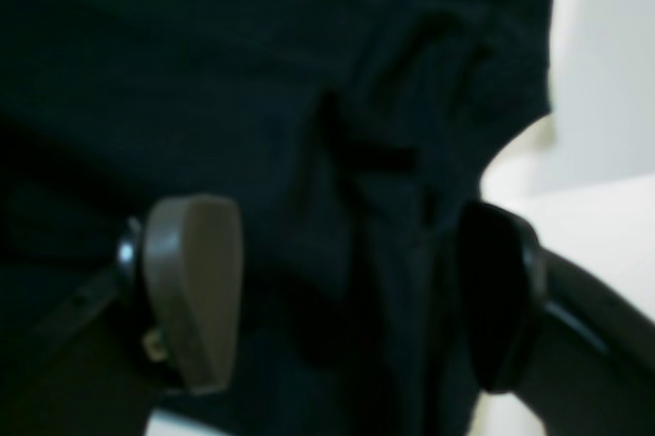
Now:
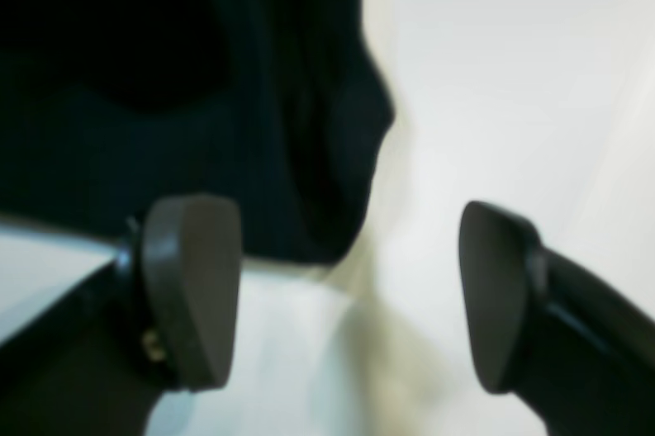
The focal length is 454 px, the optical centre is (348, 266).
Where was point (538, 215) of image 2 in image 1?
out of view
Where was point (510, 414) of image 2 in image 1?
out of view
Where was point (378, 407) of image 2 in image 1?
out of view
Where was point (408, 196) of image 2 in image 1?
out of view
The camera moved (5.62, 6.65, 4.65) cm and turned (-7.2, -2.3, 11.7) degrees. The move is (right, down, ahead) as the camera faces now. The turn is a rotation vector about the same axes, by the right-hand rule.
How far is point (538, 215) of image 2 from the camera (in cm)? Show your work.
In image 1: out of view, so can't triangulate
Estimated depth ≈ 17.7 cm
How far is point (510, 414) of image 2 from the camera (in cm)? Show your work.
In image 1: out of view, so can't triangulate
Estimated depth ≈ 17.8 cm
